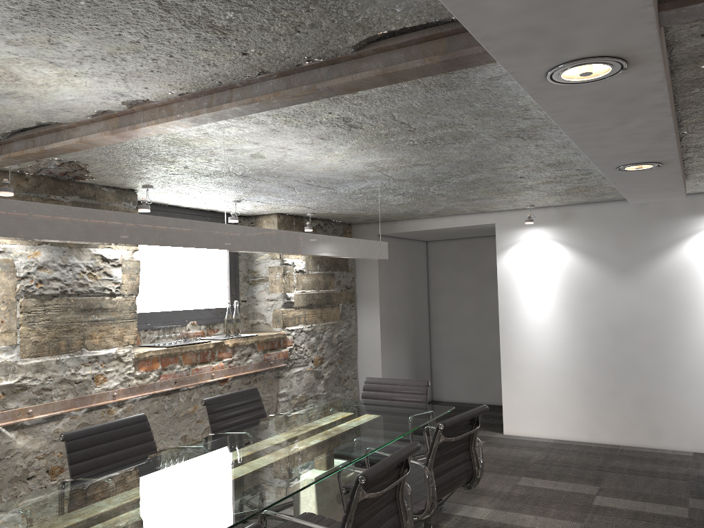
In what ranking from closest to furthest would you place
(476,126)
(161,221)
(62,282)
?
(161,221)
(476,126)
(62,282)

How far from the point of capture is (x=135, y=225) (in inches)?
85.9

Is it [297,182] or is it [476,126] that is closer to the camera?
[476,126]

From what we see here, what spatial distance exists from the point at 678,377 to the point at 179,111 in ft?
15.4

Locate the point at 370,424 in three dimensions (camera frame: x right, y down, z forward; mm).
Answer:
(98, 867, 3294)

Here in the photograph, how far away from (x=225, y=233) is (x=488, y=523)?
2.44 meters

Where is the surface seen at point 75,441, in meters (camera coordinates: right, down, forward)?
(-1.25, 0.81, 2.76)

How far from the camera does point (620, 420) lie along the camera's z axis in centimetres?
534

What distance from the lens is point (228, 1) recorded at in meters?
1.48

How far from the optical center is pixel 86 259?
375 centimetres

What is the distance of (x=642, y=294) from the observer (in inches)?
208

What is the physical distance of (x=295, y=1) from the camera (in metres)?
1.48

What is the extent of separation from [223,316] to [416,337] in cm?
279

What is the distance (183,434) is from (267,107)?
3068mm

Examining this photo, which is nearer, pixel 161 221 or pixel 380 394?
pixel 161 221

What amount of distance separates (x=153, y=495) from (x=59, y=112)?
1.48 m

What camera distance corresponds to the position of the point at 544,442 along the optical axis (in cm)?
552

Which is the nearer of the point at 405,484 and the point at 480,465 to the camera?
the point at 405,484

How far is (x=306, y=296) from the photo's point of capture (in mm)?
5816

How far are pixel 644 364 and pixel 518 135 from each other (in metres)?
3.26

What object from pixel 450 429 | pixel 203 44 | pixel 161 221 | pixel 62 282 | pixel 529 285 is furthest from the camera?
pixel 529 285

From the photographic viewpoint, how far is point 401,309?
276 inches

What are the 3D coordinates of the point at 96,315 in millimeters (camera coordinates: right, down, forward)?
(-1594, 320, 3804)
